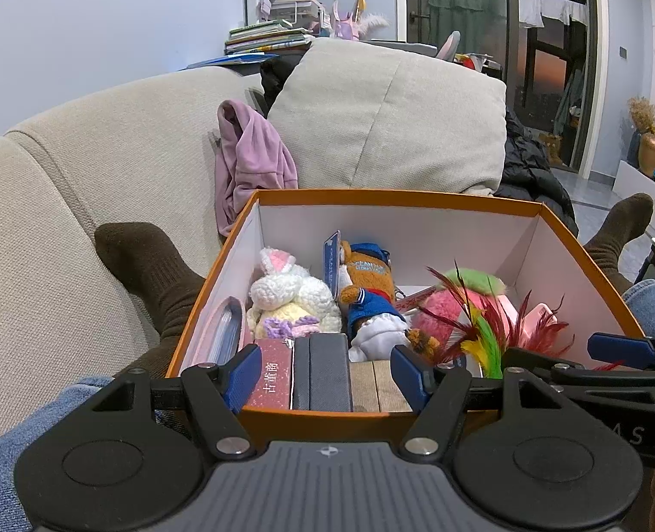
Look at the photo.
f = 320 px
Q: I'm checking: the crocheted rabbit at <290, 298> further than 100 millimeters from the camera? Yes or no?
A: yes
Q: camera to the surface at <232, 27> distance pls
A: roughly 941 millimeters
Q: Estimate the camera's range to the pink case at <226, 328>.
A: roughly 181 millimeters
Q: Tell me the distance from the camera to the cushion at <391, 118>.
A: roughly 472 millimeters
